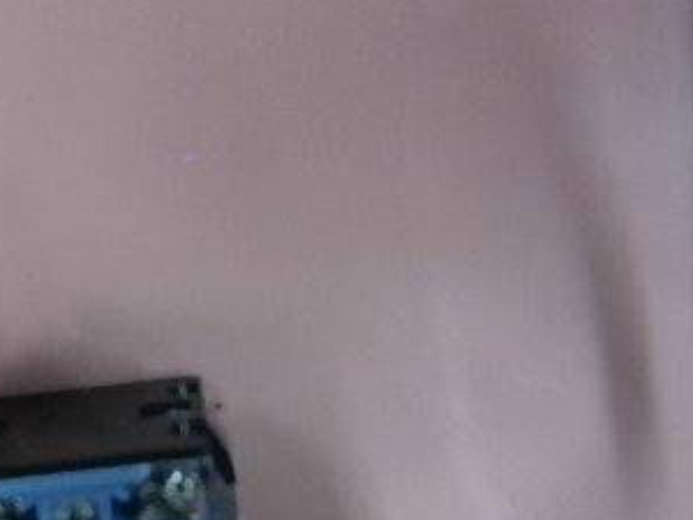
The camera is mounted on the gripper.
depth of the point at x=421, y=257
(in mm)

145

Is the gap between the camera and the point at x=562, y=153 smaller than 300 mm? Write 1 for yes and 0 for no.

1

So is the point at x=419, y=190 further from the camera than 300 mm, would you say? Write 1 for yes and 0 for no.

0

